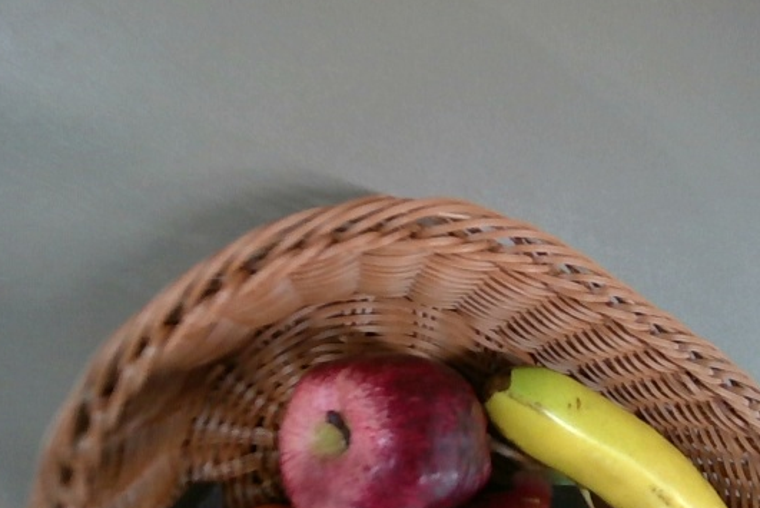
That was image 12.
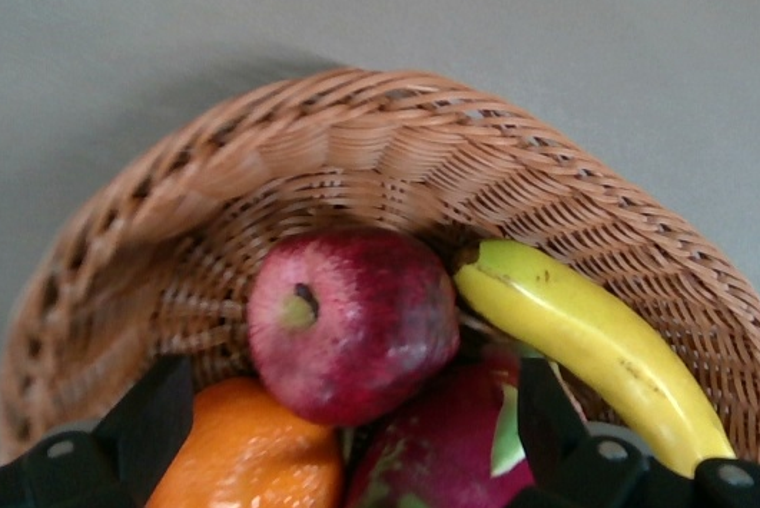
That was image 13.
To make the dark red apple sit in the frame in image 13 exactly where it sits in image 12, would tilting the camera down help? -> no
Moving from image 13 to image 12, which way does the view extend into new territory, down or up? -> up
